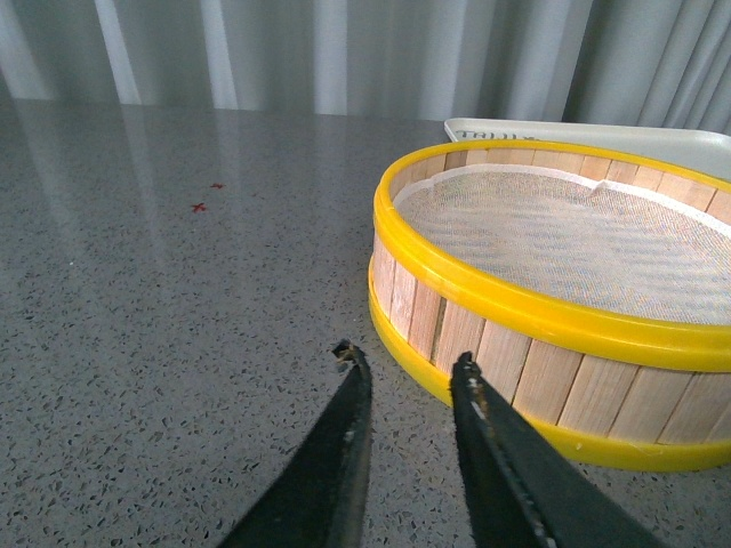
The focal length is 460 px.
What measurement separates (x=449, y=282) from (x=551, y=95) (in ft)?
1.94

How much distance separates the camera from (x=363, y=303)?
267 mm

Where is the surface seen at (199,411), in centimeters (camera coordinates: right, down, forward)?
(-7.1, 5.6, 19.4)

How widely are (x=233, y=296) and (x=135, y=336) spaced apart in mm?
57

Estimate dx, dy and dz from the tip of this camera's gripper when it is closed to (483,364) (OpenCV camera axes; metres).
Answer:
(0.038, 0.012, 0.077)

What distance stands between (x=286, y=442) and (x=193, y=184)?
30.8cm

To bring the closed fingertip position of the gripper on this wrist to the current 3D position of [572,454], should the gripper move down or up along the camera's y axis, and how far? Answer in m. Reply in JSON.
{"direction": "down", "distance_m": 0.047}

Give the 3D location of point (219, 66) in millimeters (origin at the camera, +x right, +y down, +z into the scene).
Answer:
(-204, -300, 634)

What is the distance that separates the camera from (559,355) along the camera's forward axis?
0.527 feet

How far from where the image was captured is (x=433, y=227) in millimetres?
291

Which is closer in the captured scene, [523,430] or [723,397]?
[523,430]

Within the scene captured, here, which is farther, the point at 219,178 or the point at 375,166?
the point at 375,166

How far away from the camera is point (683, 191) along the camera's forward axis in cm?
29.5

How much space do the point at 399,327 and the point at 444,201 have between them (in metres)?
0.13

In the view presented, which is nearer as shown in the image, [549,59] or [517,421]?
[517,421]

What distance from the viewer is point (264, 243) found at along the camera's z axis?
12.79 inches

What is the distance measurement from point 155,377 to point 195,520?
77 mm

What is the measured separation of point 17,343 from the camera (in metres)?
0.23

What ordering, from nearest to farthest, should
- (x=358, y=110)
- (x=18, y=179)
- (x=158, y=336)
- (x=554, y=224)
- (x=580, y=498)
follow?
(x=580, y=498), (x=158, y=336), (x=554, y=224), (x=18, y=179), (x=358, y=110)

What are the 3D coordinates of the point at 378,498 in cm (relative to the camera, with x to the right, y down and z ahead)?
(0.5, 7.9, 16.5)

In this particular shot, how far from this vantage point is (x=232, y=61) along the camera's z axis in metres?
0.62

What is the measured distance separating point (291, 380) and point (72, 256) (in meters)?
0.19

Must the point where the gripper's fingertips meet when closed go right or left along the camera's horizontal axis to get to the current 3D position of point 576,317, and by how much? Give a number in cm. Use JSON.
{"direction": "right", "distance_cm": 6.2}

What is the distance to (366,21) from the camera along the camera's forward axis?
1.981 ft

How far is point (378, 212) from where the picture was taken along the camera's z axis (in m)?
0.23

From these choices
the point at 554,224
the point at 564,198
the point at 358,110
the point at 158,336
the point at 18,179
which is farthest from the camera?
the point at 358,110

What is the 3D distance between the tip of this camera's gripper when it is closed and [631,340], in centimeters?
9.2
